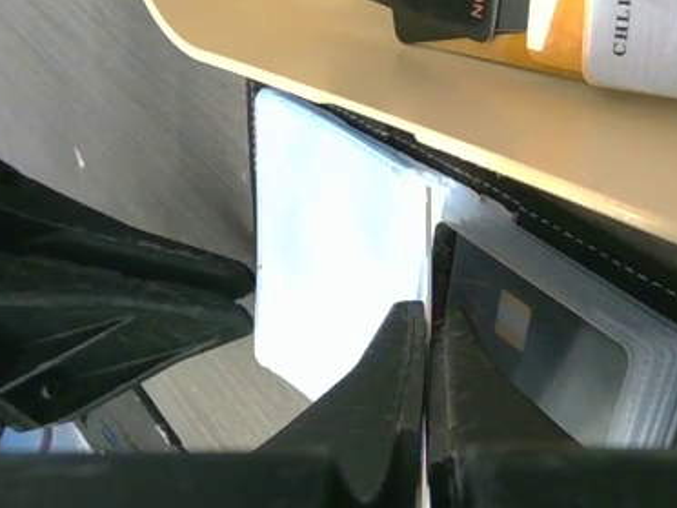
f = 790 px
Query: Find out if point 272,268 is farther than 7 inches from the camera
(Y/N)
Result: Y.
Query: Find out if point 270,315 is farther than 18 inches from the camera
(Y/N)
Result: N.
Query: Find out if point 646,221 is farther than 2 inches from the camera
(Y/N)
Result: Y.
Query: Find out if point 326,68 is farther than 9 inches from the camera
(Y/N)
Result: N.
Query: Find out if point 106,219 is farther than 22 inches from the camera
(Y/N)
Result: N.
